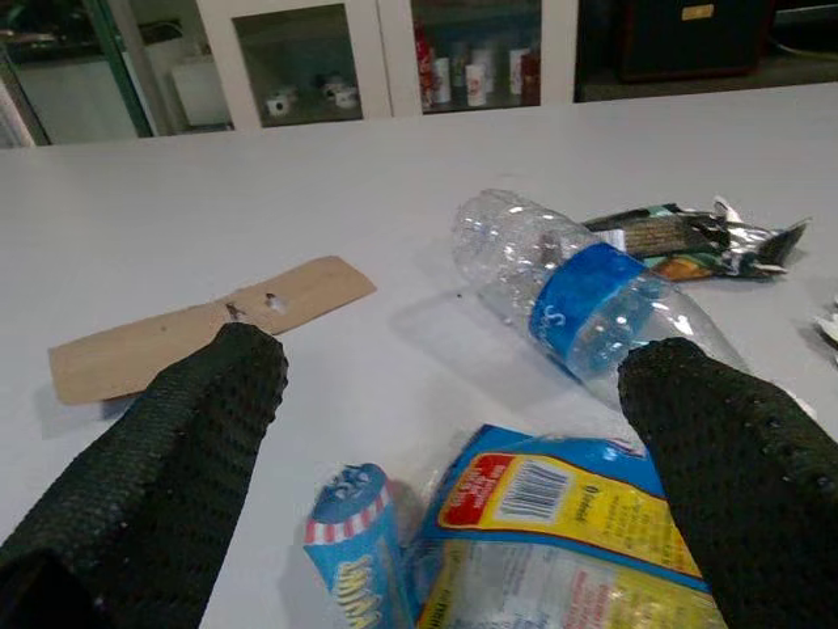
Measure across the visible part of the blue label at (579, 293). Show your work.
True size ≈ 4.6 cm
Opposite edges: (538, 340), (617, 251)
Apparent size = √((617 - 538)² + (340 - 251)²) = 119 px
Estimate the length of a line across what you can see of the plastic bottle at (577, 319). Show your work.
True size ≈ 4.8 cm
Opposite edges: (549, 355), (629, 257)
Apparent size = √((629 - 549)² + (355 - 257)²) = 127 px
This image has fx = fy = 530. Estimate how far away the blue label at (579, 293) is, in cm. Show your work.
Distance from the camera = focal length × true size / apparent size = 530 × 4.6 / 119 = 20.5 cm
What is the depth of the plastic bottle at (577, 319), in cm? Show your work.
Distance from the camera = focal length × true size / apparent size = 530 × 4.8 / 127 = 20.0 cm
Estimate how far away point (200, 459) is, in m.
0.068
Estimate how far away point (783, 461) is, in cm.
6.2
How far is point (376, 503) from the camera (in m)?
0.157
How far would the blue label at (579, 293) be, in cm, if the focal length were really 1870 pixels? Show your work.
Distance from the camera = focal length × true size / apparent size = 1870 × 4.6 / 119 = 72.3 cm
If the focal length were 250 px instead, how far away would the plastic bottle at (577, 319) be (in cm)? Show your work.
Distance from the camera = focal length × true size / apparent size = 250 × 4.8 / 127 = 9.4 cm
